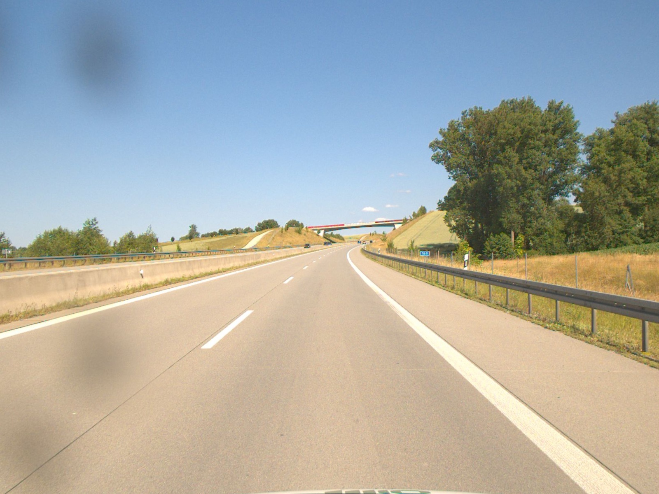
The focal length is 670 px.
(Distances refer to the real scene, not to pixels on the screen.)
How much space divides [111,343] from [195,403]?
14.5ft

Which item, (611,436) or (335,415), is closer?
(611,436)

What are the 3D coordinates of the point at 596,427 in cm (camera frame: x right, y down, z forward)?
(232, 150, 574)

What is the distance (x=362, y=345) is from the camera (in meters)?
10.4

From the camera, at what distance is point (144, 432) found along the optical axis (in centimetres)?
550

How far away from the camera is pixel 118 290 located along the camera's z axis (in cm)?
2001

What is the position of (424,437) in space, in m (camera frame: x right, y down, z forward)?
(0.77, 1.48, 5.39)

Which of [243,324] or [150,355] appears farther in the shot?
[243,324]

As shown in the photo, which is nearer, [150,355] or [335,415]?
[335,415]

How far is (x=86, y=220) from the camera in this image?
233ft

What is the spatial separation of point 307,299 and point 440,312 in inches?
187

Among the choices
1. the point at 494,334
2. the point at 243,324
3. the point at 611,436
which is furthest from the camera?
the point at 243,324

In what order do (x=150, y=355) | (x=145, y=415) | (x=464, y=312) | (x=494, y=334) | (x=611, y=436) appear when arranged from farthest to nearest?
(x=464, y=312) > (x=494, y=334) > (x=150, y=355) > (x=145, y=415) > (x=611, y=436)

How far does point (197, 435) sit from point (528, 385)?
3893 millimetres

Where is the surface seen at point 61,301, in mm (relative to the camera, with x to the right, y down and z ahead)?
(-6480, 1254, 16247)

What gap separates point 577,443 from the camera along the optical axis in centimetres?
519

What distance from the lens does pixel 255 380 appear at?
7.63m

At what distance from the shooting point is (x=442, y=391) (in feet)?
23.4

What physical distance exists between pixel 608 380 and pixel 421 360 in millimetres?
2386

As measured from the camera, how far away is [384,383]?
24.9ft

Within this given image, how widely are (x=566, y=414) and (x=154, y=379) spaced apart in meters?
4.50

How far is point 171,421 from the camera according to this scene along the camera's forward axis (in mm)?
5875

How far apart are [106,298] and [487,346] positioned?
1216 centimetres
